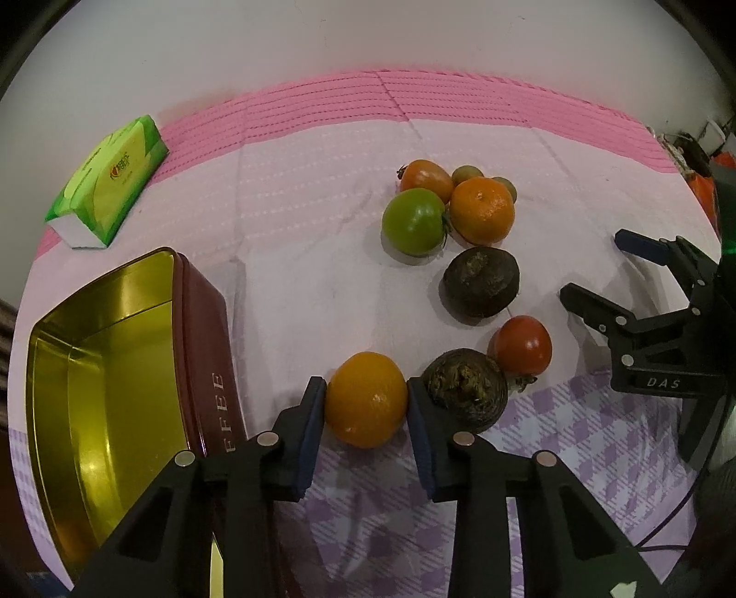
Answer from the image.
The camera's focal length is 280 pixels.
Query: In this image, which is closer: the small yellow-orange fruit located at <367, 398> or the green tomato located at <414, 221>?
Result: It looks like the small yellow-orange fruit is nearer.
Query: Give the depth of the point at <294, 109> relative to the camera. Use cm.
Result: Estimated at 23.1 cm.
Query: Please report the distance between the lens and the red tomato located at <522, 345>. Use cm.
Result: The red tomato located at <522, 345> sits about 11.3 cm away.
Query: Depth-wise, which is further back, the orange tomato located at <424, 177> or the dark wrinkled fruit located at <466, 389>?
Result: The orange tomato is farther.
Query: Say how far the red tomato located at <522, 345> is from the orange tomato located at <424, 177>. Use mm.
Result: 105 mm or so.
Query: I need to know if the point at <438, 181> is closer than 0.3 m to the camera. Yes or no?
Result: yes
